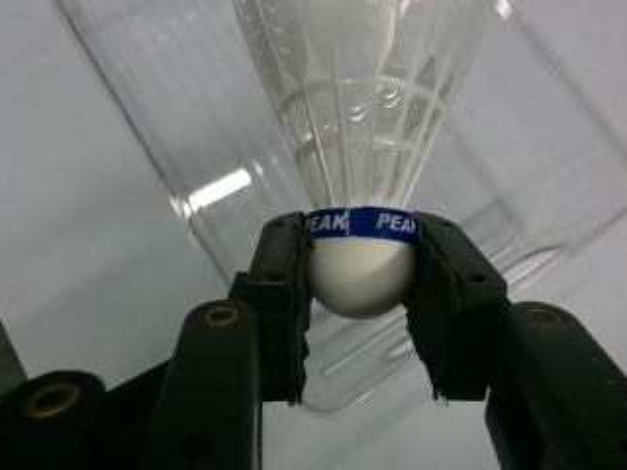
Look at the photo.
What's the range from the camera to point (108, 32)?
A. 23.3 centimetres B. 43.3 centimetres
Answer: A
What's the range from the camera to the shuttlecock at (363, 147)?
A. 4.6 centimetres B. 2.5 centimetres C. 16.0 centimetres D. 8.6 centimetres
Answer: D
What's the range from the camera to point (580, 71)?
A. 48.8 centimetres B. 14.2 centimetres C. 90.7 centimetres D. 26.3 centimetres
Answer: D
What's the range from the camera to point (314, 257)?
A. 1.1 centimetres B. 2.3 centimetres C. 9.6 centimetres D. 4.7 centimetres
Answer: C
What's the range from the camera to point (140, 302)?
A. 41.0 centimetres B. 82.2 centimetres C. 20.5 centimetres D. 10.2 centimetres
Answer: C
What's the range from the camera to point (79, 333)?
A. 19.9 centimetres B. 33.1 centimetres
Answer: A
